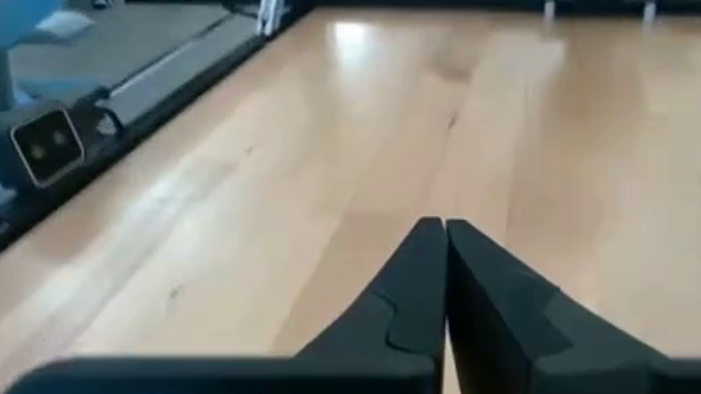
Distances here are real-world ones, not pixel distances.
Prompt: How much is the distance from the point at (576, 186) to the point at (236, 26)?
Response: about 49.3 cm

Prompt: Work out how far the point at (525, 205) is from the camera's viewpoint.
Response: about 33.2 cm

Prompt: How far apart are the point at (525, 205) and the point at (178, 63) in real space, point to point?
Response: about 41.5 cm

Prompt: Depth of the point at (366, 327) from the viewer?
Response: about 6.5 cm

